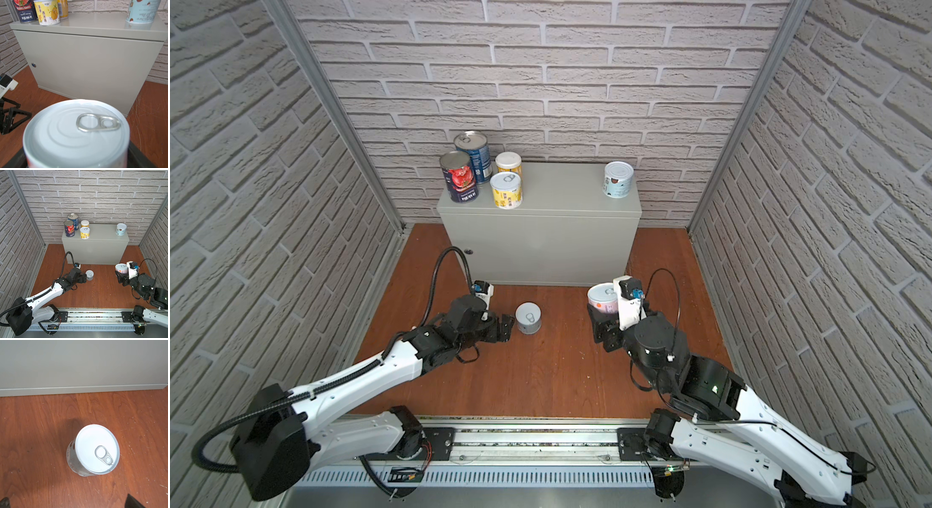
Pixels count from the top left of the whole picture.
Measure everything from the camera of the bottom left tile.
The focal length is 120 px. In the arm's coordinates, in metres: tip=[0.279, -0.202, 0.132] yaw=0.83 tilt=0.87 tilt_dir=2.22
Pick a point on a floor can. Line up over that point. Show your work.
Floor can: at (93, 449)
Going straight down, the gripper lands at: (53, 494)
Error right in the picture ≈ 0.057 m
Error up in the picture ≈ 0.061 m
Picture right, in the arm's axes = (cos(yaw), sin(yaw)) = (cos(0.83), sin(0.83)) = (0.675, 0.738)
Picture up, in the arm's axes = (-sin(yaw), cos(yaw)) = (-0.738, 0.675)
Move = error right × picture right + error up × picture up = 0.057 × (0.675, 0.738) + 0.061 × (-0.738, 0.675) = (-0.007, 0.083) m
New position = tip + move = (0.279, -0.202) + (-0.007, 0.083) = (0.272, -0.119) m
Length of the move = √((-0.007)² + 0.083²) = 0.083 m
Lined up already (within 0.02 m)? 0.083 ≥ 0.02, so no
